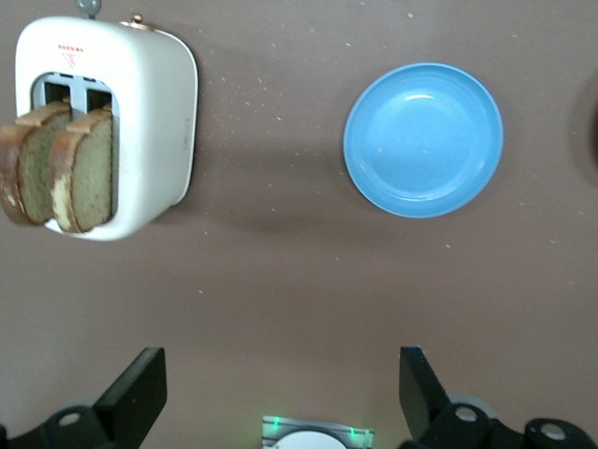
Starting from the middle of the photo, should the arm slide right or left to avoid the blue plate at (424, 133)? Left.
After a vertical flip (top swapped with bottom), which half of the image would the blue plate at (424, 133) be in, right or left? Right.
